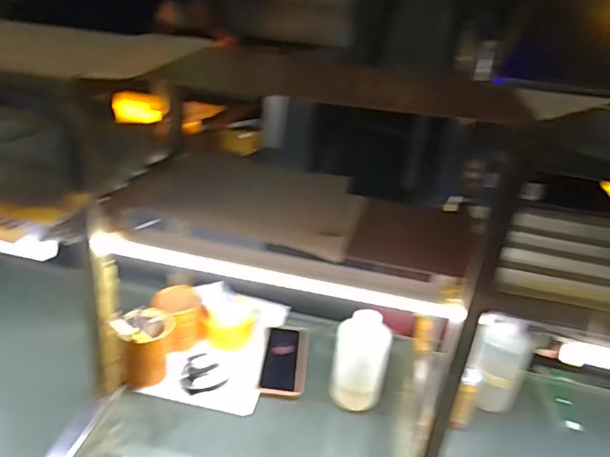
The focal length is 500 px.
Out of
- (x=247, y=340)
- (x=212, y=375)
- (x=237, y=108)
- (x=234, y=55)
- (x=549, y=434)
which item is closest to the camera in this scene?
(x=212, y=375)

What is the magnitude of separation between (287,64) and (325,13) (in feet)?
1.00

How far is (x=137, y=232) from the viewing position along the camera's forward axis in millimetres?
733

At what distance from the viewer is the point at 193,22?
6.680ft

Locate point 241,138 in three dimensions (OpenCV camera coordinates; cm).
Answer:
(-22.6, -32.3, 179.1)

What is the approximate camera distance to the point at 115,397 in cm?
79.5

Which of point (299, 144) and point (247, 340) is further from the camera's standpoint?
point (299, 144)

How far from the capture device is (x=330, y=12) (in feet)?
7.79

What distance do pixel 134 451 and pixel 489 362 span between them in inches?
22.23

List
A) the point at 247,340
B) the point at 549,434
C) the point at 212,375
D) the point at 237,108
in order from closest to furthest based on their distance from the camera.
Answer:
the point at 212,375, the point at 247,340, the point at 549,434, the point at 237,108

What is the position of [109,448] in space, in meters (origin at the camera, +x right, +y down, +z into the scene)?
(-0.281, 0.316, 0.718)

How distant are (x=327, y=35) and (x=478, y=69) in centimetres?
94.4

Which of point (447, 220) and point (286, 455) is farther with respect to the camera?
point (447, 220)

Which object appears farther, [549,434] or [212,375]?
[549,434]

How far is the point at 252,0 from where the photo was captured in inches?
88.57

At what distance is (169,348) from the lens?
2.773 ft

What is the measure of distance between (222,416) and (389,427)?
26.6 cm

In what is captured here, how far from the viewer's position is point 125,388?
0.81 metres

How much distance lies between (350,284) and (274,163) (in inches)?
45.39

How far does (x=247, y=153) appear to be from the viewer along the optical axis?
5.985 feet

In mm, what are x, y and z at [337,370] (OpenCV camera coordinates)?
(51, 226, 808)

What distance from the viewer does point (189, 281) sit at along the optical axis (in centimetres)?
103.0

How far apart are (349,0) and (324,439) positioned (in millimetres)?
2155
